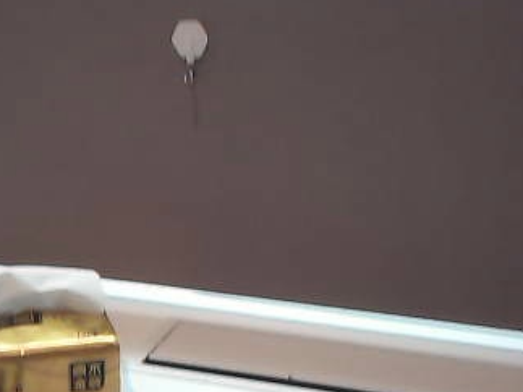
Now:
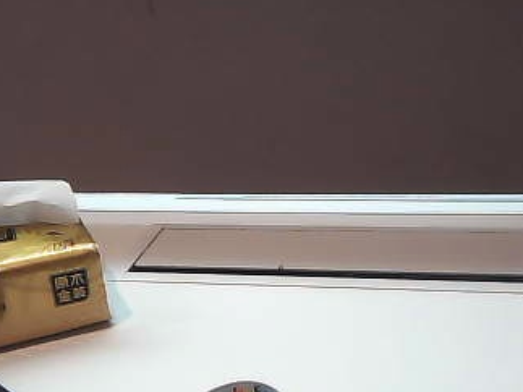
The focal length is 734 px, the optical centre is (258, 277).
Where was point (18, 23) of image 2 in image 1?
[69, 117]
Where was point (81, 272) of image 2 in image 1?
[100, 363]
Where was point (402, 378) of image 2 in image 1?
out of view
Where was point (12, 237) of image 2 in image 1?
[38, 321]
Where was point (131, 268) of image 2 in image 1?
[145, 359]
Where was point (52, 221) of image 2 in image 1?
[78, 309]
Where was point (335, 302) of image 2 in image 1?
out of view
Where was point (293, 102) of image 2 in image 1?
[318, 220]
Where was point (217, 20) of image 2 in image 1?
[256, 137]
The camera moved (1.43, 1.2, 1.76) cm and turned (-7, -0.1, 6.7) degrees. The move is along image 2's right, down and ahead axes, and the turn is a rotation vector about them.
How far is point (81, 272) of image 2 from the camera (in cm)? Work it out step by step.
Same point in image 1: (100, 363)
Lens distortion: small
Without the rotation = (100, 363) rotated by (7, 0.1, -6.7) degrees = (108, 291)
Disparity in x = 108 - 81 = 27 px
Pixels from centre = 108 - 258 = -150 px
Depth = (focal length * move right - pixels from centre * move ahead) / disparity = (734 * 1.43 - (-150) * 1.76) / 27 = (1049.62 - (-264)) / 27 = 1313.62 / 27 = 48.7 cm
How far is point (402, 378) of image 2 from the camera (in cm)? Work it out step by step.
Same point in image 1: out of view, so can't triangulate
Depth by eye ≈ 42.7 cm
